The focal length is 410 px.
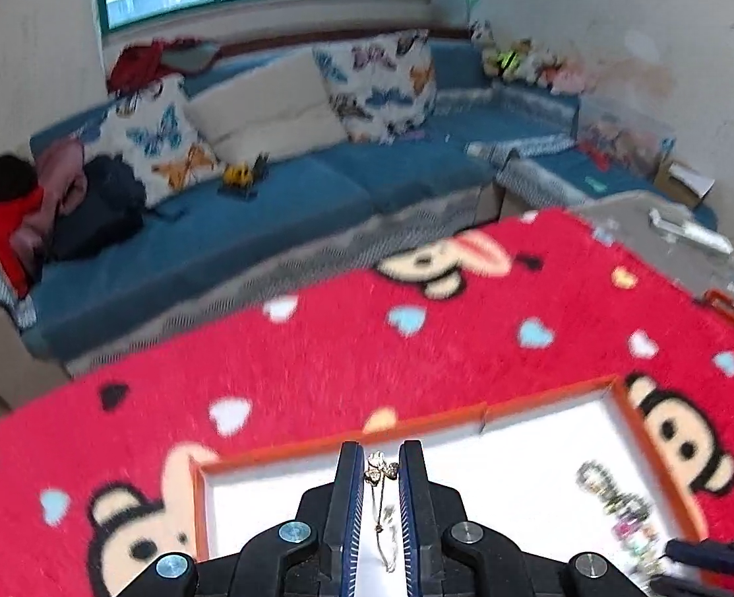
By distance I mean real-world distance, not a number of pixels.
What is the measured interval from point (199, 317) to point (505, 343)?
0.937 meters

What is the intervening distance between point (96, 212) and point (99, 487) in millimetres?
1067

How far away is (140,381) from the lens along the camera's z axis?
29.6cm

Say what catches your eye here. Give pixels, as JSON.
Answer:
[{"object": "thin pendant chain", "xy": [381, 472]}]

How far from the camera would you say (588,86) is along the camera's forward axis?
165.9 centimetres

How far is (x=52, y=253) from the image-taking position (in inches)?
37.89

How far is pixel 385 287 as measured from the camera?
0.377 meters

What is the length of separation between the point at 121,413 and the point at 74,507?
3.46 inches

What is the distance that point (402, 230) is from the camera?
1334mm

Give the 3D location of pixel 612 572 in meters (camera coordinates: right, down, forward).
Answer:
(0.047, 0.051, 0.053)

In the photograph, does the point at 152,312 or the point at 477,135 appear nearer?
the point at 152,312

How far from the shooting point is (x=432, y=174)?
4.370 ft

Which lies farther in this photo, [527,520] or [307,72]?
[307,72]

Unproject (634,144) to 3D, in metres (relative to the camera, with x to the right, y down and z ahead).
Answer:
(1.137, -0.708, 1.387)

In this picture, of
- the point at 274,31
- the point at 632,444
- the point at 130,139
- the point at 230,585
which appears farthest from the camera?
the point at 274,31

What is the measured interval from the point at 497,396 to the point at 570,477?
0.272ft

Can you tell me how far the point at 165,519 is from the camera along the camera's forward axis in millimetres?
212

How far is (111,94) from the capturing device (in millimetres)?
1299
